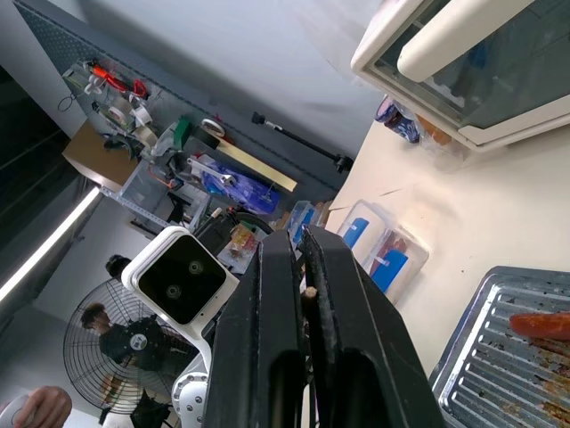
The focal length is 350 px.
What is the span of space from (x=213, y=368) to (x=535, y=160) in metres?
0.365

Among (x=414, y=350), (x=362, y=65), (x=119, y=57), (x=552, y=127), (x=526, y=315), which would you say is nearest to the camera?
(x=414, y=350)

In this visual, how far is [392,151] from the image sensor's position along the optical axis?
64.5 centimetres

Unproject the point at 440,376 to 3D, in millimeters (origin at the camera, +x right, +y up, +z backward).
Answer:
(129, -127, -275)

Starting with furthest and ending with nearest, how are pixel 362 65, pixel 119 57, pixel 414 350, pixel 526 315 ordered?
1. pixel 119 57
2. pixel 362 65
3. pixel 526 315
4. pixel 414 350

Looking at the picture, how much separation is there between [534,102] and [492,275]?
0.145 metres

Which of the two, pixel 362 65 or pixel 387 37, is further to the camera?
pixel 362 65

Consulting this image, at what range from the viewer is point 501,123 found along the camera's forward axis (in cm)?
31.3

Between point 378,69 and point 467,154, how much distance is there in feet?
0.571

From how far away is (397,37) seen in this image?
0.928ft

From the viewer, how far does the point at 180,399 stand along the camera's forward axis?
0.267 m

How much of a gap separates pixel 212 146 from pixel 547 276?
1.249 m

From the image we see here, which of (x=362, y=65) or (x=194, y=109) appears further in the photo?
(x=194, y=109)

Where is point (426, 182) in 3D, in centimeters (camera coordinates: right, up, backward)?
(20.2, 4.6, -47.7)

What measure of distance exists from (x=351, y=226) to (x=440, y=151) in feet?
0.532

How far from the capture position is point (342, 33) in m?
0.418

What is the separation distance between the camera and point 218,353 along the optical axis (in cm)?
6.0

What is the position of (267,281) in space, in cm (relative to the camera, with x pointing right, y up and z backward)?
(-0.2, -1.3, -6.9)

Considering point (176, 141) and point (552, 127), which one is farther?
point (176, 141)

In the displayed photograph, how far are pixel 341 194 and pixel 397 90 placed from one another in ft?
1.496

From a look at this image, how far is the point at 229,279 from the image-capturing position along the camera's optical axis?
22.0 cm

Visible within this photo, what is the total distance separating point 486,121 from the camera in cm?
32.7

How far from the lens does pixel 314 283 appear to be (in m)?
0.077
